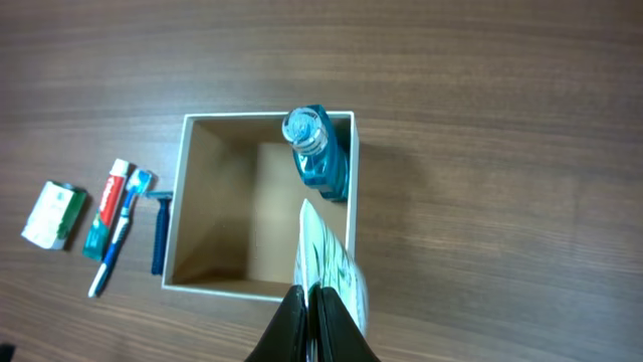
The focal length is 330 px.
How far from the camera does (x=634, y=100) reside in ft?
1.220

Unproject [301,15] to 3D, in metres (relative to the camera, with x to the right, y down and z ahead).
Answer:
(-0.024, -0.239, 0.472)

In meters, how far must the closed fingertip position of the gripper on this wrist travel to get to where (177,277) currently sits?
0.294

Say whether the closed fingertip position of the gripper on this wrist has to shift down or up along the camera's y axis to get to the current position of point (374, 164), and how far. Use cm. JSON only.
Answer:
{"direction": "up", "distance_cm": 5.5}

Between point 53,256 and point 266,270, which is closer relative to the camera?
point 266,270

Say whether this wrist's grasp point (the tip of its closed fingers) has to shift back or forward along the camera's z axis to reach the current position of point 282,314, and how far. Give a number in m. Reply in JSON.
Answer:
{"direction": "back", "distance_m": 0.023}

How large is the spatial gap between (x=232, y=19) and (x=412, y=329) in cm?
49.3

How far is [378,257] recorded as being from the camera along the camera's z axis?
1.285ft

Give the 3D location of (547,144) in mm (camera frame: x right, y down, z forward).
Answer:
(269, -42, 380)

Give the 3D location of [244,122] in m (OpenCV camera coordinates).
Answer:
(-0.081, -0.064, 0.359)

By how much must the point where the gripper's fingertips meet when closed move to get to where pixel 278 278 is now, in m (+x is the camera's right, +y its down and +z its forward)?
(-0.049, 0.088, 0.314)

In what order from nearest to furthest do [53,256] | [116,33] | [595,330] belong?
[595,330], [53,256], [116,33]

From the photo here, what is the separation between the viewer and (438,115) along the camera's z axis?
40.9 cm

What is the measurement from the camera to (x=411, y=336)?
370mm

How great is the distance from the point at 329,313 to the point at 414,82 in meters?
0.402

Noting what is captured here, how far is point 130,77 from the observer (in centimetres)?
50.8

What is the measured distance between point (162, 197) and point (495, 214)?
1.396 ft

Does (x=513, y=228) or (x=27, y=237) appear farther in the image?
(x=27, y=237)

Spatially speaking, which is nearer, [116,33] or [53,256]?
[53,256]

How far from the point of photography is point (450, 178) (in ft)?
1.290

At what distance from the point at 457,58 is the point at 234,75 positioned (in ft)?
1.006

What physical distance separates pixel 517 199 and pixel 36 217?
25.11 inches

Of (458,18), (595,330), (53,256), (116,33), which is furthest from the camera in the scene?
(116,33)

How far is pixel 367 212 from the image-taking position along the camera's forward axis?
0.404 metres

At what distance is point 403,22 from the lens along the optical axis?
0.441 metres

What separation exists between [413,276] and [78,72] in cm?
59.8

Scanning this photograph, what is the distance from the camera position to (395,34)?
1.443 ft
